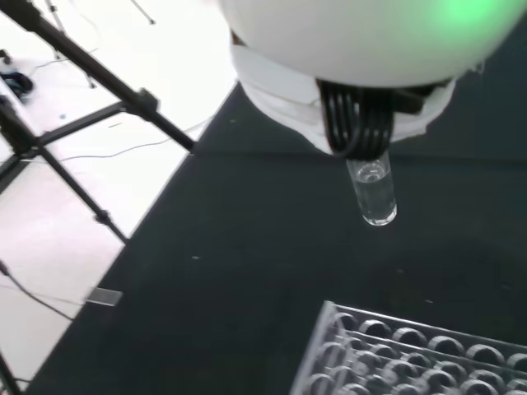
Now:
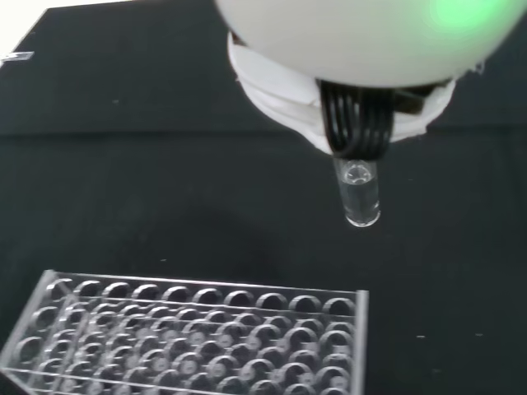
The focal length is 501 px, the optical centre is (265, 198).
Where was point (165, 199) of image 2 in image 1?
[426, 232]
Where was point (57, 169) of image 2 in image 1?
[305, 191]
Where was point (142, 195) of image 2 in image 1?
[398, 225]
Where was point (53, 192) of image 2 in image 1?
[304, 214]
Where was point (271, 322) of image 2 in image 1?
out of view
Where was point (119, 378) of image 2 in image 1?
out of view
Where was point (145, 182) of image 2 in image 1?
[400, 211]
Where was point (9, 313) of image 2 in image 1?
[271, 336]
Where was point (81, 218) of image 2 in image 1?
[335, 244]
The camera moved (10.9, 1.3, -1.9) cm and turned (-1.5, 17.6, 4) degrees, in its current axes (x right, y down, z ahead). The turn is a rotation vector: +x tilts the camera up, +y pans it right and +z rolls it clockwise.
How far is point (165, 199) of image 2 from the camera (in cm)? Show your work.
In image 1: (426, 232)
Lens distortion: small
Without the rotation = (426, 232) rotated by (1.5, -17.6, -4) degrees = (268, 212)
Disparity in x = 268 − 165 = 103 px
Pixels from centre = 268 − 265 = 3 px
Depth = (focal length × move right − pixels from centre × move ahead) / disparity = (501 × 10.9 − 3 × (-1.9)) / 103 = (5460.9 − (-5.7)) / 103 = 5466.6 / 103 = 53.1 cm
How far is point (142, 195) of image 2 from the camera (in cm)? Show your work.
In image 1: (398, 225)
Lens distortion: small
Without the rotation = (398, 225) rotated by (1.5, -17.6, -4) degrees = (242, 207)
Disparity in x = 242 − 142 = 100 px
Pixels from centre = 242 − 265 = -23 px
Depth = (focal length × move right − pixels from centre × move ahead) / disparity = (501 × 10.9 − (-23) × (-1.9)) / 100 = (5460.9 − 43.7) / 100 = 5417.2 / 100 = 54.2 cm
